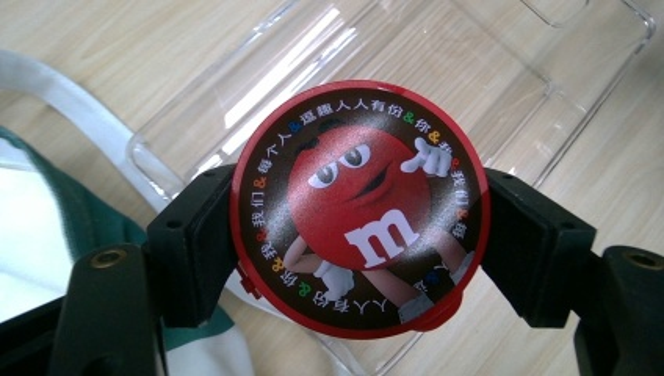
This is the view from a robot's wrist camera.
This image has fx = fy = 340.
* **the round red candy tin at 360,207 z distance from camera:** 0.076 metres.
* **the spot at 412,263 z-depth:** 0.075 metres.
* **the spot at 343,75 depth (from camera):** 0.255 metres.
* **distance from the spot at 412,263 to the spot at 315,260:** 0.021 metres.
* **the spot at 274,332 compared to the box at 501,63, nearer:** The spot at 274,332.
